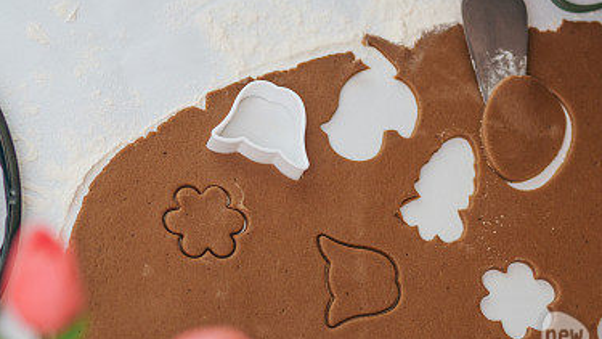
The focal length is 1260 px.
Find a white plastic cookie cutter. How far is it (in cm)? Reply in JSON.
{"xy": [265, 129], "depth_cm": 85.4}
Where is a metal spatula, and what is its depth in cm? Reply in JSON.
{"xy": [495, 29], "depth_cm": 88.1}
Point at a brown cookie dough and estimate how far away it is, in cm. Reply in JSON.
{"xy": [580, 228], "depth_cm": 86.7}
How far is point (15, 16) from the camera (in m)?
0.858
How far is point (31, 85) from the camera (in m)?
0.849
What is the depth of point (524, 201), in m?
0.866
